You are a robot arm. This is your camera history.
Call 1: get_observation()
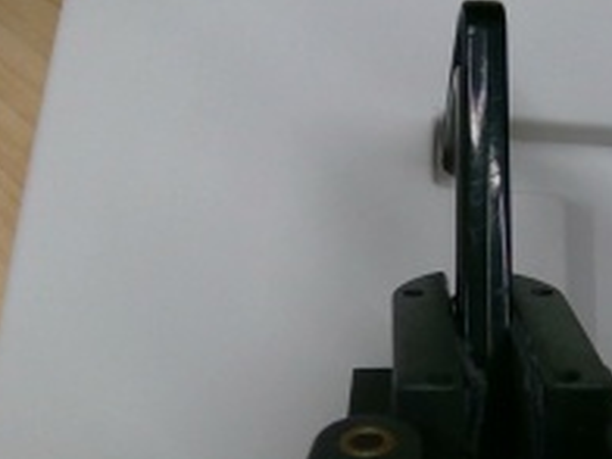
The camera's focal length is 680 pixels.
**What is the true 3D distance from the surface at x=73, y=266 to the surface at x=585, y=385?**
Roughly 9.1 cm in a straight line.

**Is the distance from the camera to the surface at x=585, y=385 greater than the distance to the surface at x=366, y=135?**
No.

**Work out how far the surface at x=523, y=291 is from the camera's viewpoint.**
Its depth is about 9.5 cm.

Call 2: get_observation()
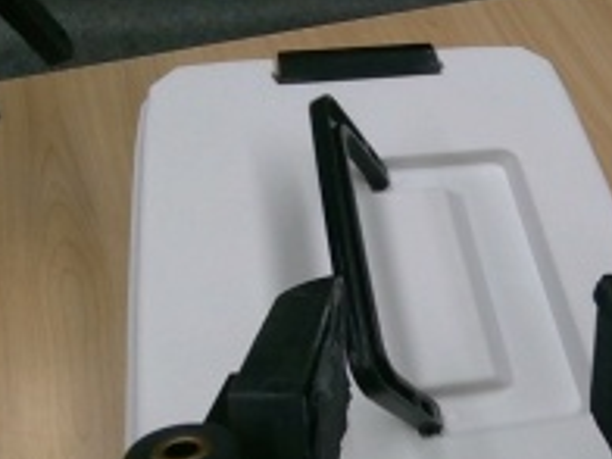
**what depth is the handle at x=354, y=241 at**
It's about 19.7 cm away.

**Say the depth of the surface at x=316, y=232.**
The depth is 24.5 cm.

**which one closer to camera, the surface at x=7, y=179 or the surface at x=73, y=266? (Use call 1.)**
The surface at x=73, y=266 is nearer.

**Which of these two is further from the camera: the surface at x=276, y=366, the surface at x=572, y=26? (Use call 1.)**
The surface at x=572, y=26, it's more distant.

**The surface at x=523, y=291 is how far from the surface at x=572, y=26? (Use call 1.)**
My estimate is 8.6 cm.

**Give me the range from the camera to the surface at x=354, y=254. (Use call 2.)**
That's 19.4 cm.

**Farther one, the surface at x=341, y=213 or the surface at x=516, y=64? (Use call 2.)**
The surface at x=516, y=64 is deeper.

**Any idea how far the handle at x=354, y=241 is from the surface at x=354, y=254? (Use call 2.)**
0.5 cm

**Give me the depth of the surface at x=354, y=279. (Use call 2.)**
Around 18.9 cm.

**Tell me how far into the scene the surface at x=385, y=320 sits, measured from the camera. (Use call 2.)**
Around 22.0 cm.

